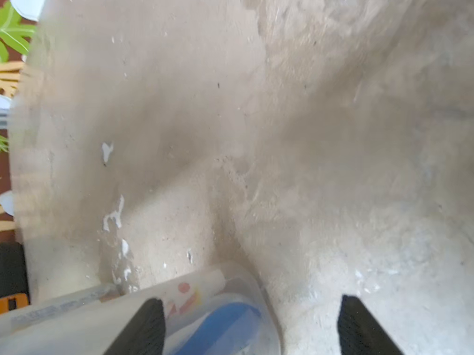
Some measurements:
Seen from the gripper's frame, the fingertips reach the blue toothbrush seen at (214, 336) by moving 0.017 meters to the left, 0.058 meters down and 0.031 meters forward.
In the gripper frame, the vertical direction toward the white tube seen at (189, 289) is down.
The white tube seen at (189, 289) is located 0.080 meters from the end effector's fingertips.
